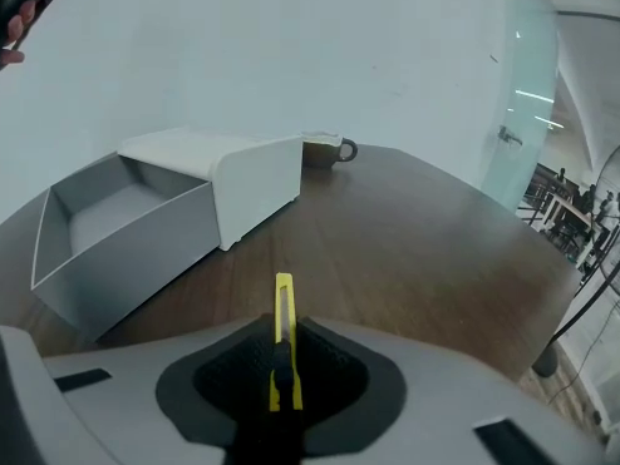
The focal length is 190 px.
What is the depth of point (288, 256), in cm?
18.1
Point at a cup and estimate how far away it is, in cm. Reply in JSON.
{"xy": [323, 149], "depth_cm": 37.9}
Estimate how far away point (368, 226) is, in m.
0.232
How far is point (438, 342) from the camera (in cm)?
10.4
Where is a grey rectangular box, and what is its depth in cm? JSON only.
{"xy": [124, 224], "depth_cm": 9.6}
